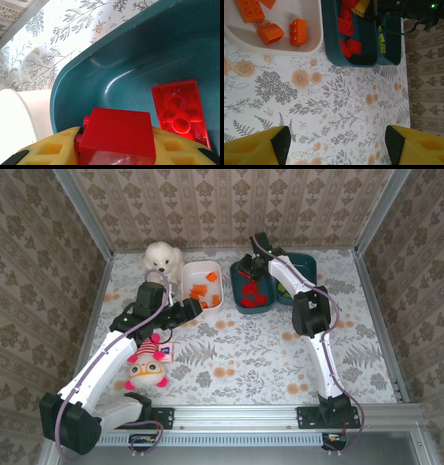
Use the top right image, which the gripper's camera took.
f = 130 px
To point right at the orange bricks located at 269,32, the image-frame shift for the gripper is up.
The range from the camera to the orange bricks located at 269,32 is 0.23 m.
